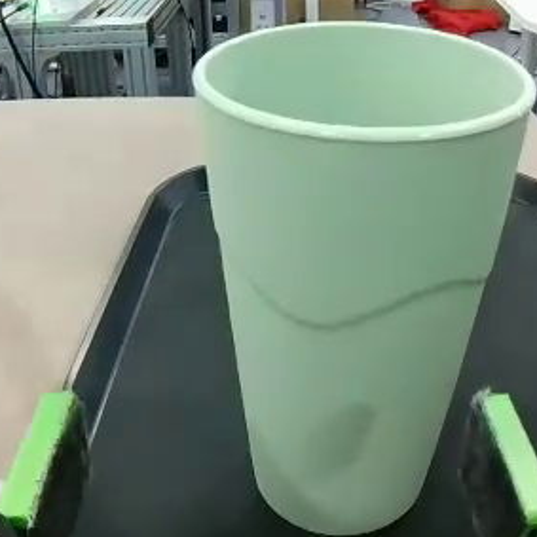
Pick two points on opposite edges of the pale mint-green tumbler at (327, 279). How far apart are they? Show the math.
True span ≈ 7.2 cm
Edge pixels: (228, 294), (493, 256)
Span in the image = √((493 - 228)² + (294 - 256)²) = 268 px
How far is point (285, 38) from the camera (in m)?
0.204
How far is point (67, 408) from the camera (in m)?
0.124
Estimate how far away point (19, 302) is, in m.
0.352
